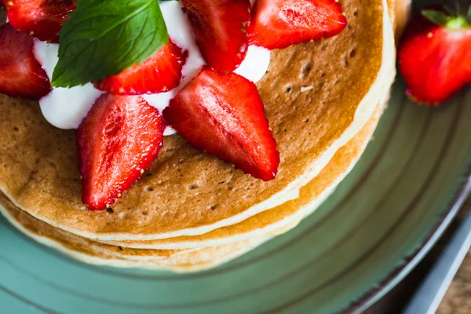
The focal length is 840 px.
How much distance separates the camera from the spot at column 120, row 15? Looks like 217 millimeters.
Where along the depth axis is the sliced strawberry @ column 116, row 147, counting from the camera? 239 millimeters from the camera.
Between the spot at column 268, row 22 and the spot at column 419, row 53, which is at greater depth? The spot at column 419, row 53 is the more distant one.
